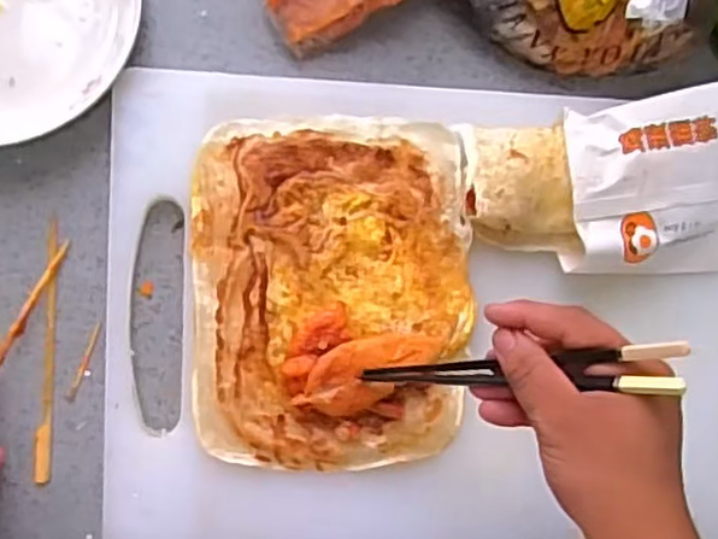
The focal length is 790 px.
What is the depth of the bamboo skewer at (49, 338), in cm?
57.2
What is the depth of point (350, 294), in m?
0.555
